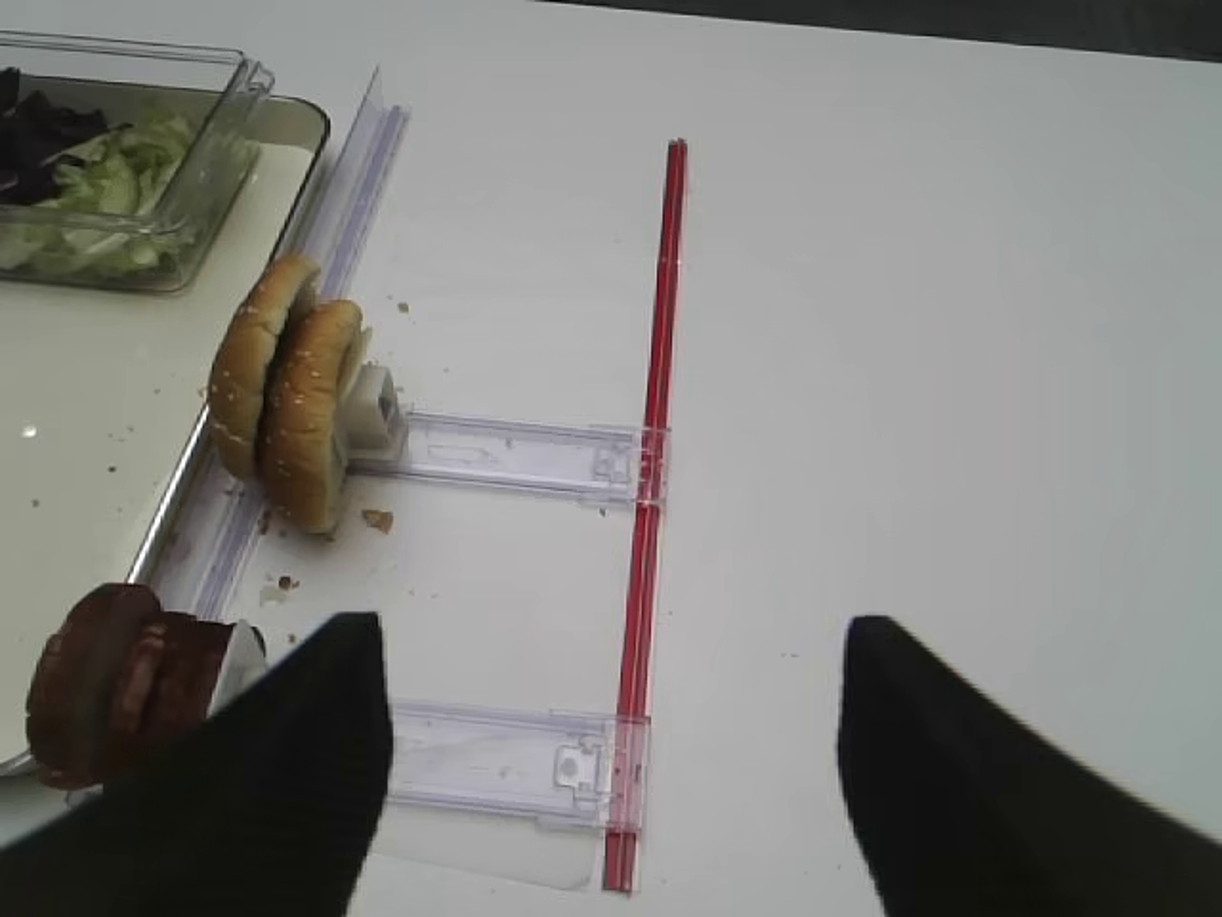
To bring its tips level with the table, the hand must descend 220mm.
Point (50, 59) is 42mm above the table.
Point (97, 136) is 27mm above the table.
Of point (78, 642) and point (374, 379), point (78, 642) is higher.
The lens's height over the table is 335mm.
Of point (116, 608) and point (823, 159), point (823, 159) is lower.
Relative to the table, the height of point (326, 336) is 78mm.
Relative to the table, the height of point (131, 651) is 58mm.
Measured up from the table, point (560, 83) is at 0mm.
